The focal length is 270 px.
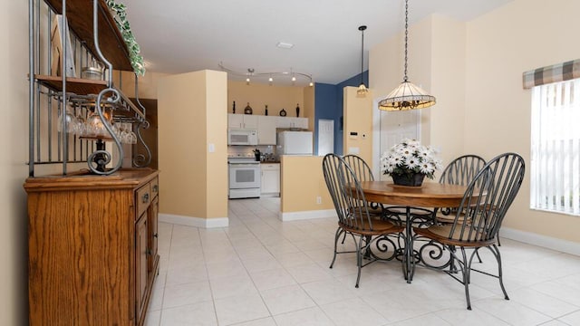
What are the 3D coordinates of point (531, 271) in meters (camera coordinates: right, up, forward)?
(2.17, -0.97, 2.47)

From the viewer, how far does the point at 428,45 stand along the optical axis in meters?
3.70

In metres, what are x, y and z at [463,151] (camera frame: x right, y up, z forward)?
(2.49, 0.16, 3.94)

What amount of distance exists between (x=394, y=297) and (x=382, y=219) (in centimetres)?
76

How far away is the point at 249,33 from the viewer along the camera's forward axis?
13.9 feet

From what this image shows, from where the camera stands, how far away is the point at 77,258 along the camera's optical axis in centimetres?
115

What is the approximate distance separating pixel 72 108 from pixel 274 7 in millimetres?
2655

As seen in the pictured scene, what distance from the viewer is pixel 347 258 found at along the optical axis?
2764mm

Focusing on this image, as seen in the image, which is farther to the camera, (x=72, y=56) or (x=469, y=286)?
(x=469, y=286)

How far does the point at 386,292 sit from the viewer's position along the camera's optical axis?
2.08 metres

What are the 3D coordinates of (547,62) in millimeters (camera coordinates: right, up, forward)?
(2886, 1131, 3076)

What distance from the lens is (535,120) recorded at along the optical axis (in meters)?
3.24

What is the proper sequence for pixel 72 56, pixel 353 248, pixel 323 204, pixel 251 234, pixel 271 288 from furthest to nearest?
pixel 323 204 → pixel 251 234 → pixel 353 248 → pixel 271 288 → pixel 72 56

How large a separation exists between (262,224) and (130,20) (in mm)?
3436

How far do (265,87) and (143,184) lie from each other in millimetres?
6222

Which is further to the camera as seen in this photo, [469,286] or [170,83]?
[170,83]

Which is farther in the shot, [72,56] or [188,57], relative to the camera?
[188,57]

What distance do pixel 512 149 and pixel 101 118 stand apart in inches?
165

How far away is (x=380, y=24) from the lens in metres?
3.92

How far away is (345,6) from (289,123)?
13.0ft

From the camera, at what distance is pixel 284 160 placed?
14.5 ft

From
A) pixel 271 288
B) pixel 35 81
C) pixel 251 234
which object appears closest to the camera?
pixel 35 81

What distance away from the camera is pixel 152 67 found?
5.82m
